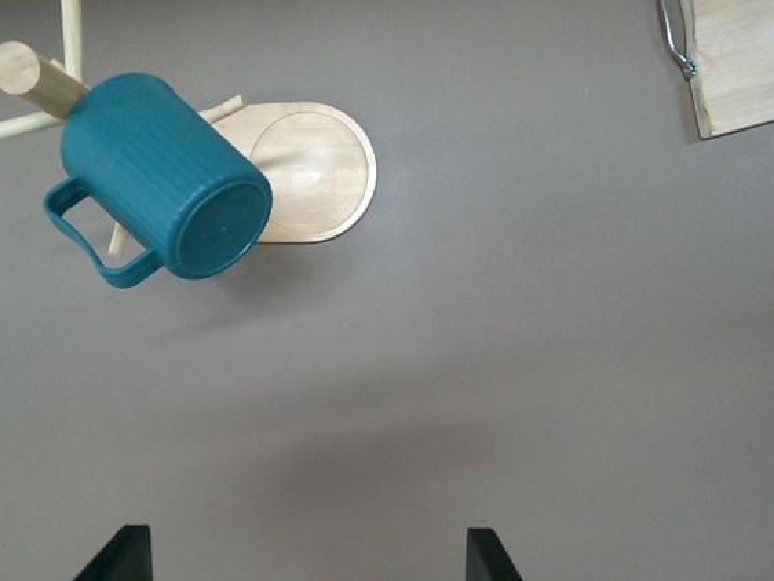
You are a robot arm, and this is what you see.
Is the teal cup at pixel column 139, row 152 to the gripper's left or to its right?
left
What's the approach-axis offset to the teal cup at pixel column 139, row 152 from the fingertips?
12.6cm
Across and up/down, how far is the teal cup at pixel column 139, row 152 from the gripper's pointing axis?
left by 9.7cm and up by 14.8cm
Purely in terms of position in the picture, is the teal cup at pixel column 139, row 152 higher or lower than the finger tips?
higher
